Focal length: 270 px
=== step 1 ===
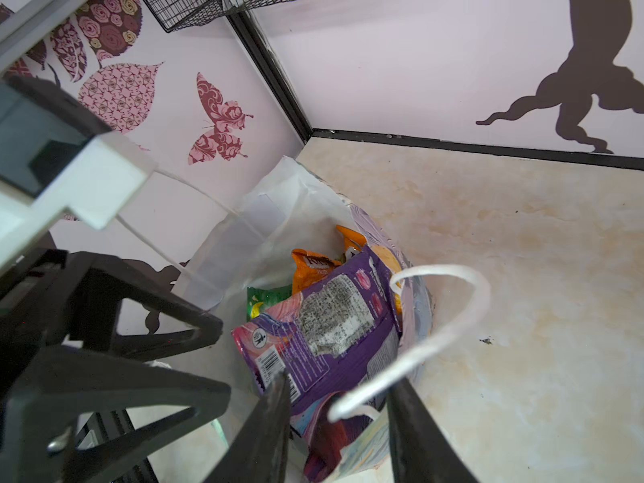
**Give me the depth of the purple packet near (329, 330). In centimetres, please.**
21.2 centimetres

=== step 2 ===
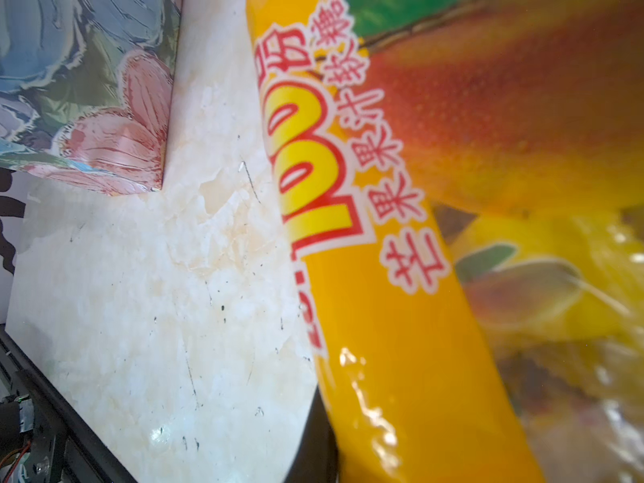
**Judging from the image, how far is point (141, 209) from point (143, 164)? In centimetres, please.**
5.3 centimetres

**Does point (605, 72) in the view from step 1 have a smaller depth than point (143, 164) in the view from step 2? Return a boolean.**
false

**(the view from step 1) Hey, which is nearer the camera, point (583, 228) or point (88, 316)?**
point (88, 316)

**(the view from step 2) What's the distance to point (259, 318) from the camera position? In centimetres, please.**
16.9 centimetres

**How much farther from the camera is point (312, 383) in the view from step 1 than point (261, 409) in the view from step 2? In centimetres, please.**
3.3 centimetres

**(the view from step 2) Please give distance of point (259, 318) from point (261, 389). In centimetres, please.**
3.7 centimetres

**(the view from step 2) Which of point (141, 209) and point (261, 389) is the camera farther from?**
point (141, 209)

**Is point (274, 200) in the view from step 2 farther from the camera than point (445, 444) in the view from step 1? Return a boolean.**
true

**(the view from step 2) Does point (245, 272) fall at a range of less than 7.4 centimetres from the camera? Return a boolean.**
false

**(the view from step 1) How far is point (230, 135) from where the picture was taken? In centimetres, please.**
64.5 centimetres

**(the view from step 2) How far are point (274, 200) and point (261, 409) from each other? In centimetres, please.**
11.5 centimetres

